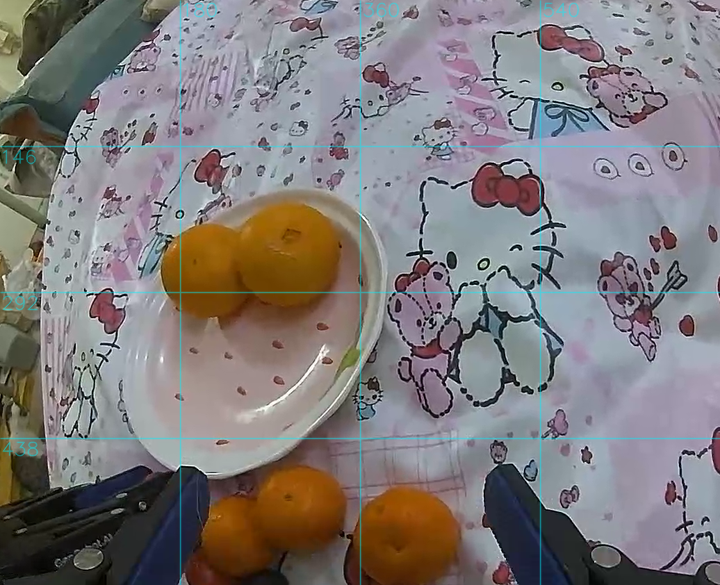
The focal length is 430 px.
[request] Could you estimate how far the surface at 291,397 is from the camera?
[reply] 237 mm
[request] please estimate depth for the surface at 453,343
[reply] 205 mm
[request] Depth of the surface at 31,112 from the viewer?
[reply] 398 mm
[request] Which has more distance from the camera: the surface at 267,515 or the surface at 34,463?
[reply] the surface at 34,463
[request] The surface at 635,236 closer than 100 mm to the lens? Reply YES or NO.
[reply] NO
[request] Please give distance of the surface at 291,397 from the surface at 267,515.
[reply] 75 mm
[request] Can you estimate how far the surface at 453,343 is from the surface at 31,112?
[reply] 570 mm
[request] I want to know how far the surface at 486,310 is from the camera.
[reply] 199 mm
